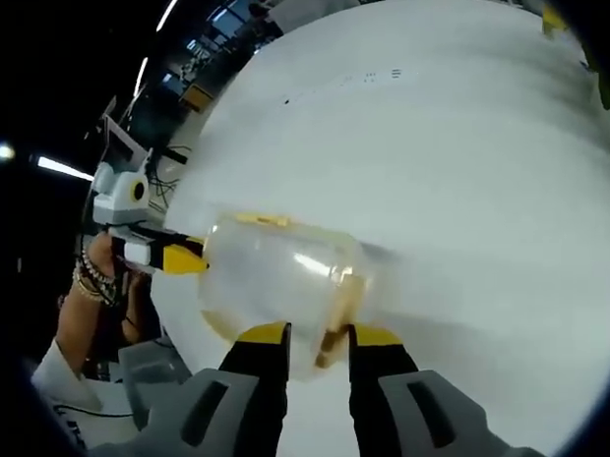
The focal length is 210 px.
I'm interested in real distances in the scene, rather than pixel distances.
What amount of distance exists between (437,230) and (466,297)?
0.064m

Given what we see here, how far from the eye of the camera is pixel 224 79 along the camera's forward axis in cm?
379.8

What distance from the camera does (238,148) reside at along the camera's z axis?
0.403 metres

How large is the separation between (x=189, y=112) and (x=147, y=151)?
5370 mm

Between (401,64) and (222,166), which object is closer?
(401,64)

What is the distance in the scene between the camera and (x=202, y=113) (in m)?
3.882

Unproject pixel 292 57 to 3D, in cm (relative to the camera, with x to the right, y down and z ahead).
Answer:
(-4.2, -48.6, 44.2)

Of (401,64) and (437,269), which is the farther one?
(401,64)

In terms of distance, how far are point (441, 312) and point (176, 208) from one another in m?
0.678

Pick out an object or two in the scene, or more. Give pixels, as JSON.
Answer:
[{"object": "yellow latch", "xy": [334, 318]}, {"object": "container", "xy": [273, 284]}]

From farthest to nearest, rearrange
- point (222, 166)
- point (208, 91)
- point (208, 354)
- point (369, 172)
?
point (208, 91), point (222, 166), point (208, 354), point (369, 172)

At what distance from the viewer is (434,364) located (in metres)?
0.120

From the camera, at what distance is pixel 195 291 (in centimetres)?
35.4

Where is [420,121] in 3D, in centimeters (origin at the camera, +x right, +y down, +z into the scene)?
(12.9, -12.3, 18.6)

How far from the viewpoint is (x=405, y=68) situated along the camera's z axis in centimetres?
21.6

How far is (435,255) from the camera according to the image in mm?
149

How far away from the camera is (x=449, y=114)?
16.6cm

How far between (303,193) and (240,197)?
5.31 inches
